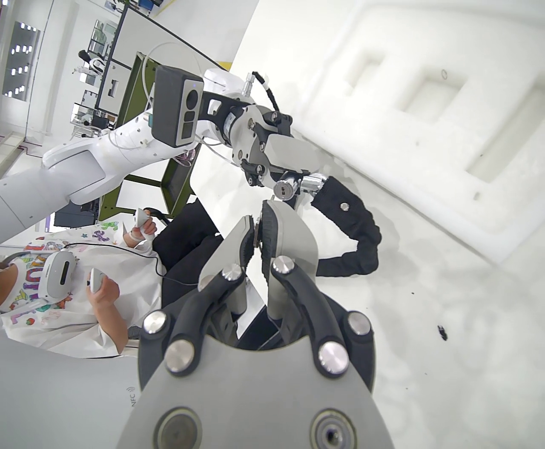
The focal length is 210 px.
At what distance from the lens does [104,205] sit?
0.920 m

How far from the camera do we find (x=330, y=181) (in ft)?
0.627

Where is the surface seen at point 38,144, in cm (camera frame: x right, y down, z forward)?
(-506.9, -169.4, 428.4)

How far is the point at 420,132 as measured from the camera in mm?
197

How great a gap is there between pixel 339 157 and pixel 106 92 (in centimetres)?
191.9

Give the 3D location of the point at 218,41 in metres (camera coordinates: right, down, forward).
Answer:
(-0.477, -1.919, 2.100)

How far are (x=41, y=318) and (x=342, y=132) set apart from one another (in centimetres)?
86.9

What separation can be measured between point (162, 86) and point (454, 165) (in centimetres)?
27.5

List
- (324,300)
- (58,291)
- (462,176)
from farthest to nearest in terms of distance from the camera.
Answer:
1. (58,291)
2. (462,176)
3. (324,300)

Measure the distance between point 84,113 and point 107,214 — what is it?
16.983 ft

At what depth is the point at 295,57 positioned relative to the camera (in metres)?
0.374

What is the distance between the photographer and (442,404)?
0.184 m

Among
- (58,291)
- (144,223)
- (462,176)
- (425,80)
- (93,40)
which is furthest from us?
(93,40)

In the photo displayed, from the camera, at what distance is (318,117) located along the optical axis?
0.933ft

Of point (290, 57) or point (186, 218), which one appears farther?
point (186, 218)

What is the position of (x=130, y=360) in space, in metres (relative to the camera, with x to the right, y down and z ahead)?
(-0.221, 0.240, 0.329)

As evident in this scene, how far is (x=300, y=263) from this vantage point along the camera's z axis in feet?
0.319

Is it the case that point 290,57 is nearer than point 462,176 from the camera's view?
No

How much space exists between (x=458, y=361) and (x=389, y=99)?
287 mm

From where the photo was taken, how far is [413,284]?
21.9 centimetres

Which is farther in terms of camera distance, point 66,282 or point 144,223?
point 144,223

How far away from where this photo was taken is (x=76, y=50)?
4032mm

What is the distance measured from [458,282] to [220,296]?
24.6 cm
